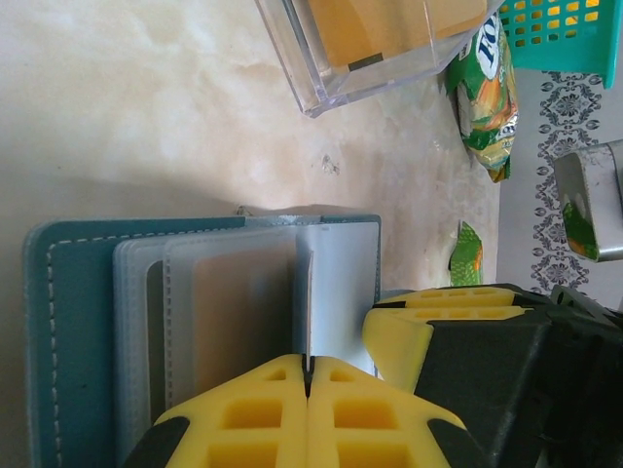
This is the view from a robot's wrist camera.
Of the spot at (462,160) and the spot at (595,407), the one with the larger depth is the spot at (462,160).
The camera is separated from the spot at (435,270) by 290 mm.
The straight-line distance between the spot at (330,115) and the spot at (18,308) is 126 mm.
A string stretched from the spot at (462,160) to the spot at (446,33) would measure 231 mm.
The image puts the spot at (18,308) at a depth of 73 mm.
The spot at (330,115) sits 159 mm from the camera.
